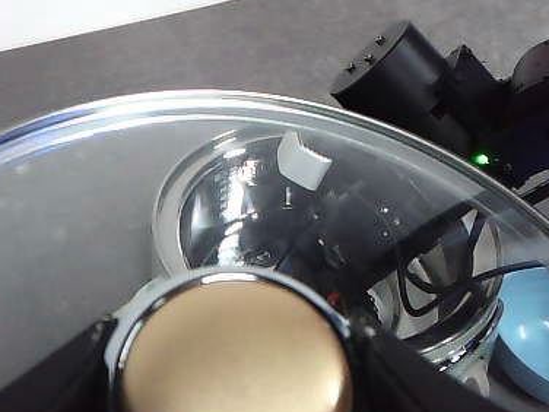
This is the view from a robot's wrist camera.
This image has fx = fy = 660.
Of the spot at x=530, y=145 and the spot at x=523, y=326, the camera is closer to the spot at x=530, y=145.
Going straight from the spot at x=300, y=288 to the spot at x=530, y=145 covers 319 mm.
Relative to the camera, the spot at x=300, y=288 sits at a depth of 114 mm.
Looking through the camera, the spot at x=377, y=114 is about 405 mm away.
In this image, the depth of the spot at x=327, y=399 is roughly 102 mm.
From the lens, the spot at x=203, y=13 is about 930 mm away.
